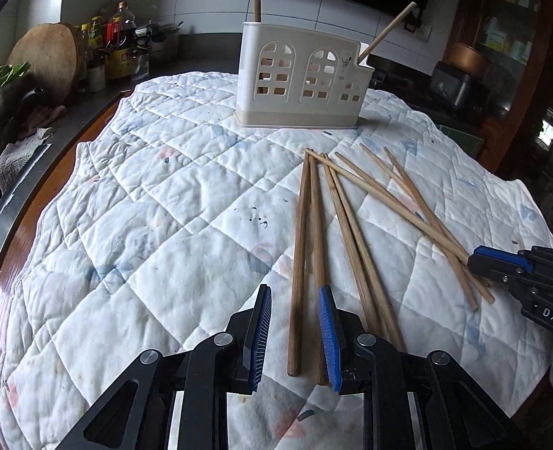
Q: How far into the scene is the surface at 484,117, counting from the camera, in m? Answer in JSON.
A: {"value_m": 0.833}
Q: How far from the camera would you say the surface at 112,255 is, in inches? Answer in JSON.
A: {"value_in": 6.1}
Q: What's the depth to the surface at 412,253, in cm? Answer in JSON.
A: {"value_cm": 18.7}
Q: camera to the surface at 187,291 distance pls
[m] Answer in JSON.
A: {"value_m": 0.145}
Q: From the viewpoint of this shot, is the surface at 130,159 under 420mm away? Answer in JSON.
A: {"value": true}
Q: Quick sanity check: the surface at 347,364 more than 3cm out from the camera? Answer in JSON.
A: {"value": true}
